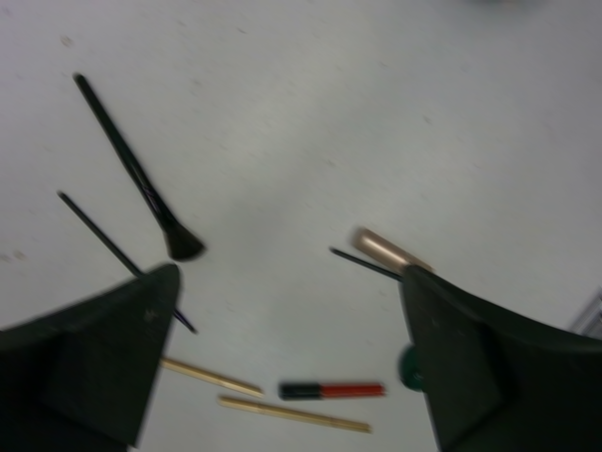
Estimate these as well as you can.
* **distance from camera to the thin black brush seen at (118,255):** 31.4 centimetres.
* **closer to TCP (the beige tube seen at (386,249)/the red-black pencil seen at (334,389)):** The beige tube.
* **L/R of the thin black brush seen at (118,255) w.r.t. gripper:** Left.
